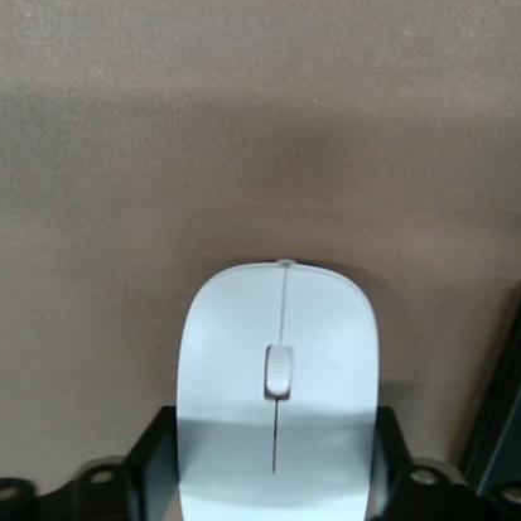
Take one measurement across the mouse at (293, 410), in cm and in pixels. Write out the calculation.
Actual size ≈ 5.5 cm
Opposite edges: (177, 410), (375, 410)
Apparent size = 375 - 177 = 198 px
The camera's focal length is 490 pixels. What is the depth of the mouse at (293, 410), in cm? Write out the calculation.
Distance from the camera = focal length × actual size / apparent size = 490 × 5.5 / 198 = 13.6 cm
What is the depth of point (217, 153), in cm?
13.2
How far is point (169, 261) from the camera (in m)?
0.143
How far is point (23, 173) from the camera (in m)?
0.135
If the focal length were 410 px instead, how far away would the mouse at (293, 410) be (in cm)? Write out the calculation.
Distance from the camera = focal length × actual size / apparent size = 410 × 5.5 / 198 = 11.4 cm
